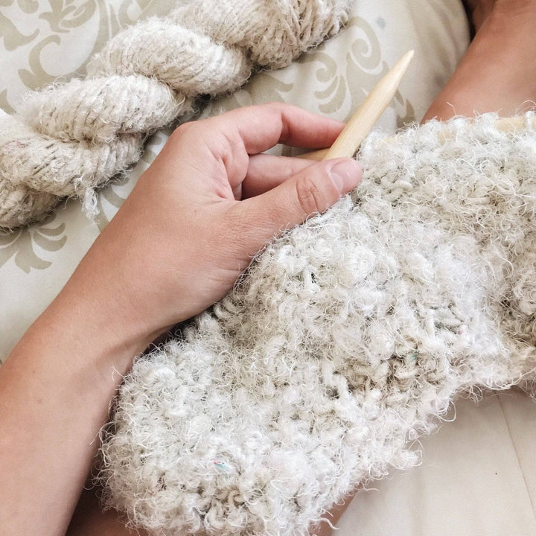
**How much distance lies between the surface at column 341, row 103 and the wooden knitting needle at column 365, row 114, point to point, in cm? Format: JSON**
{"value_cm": 5.3}

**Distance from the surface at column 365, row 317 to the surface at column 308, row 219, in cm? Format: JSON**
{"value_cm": 5.5}

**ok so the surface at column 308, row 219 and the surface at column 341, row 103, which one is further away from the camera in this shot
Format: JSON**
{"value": "surface at column 341, row 103"}

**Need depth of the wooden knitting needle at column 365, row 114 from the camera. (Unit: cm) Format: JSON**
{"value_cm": 37.9}

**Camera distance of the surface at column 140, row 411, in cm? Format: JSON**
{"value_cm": 33.5}

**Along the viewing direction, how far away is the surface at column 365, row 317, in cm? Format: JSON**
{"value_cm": 33.0}

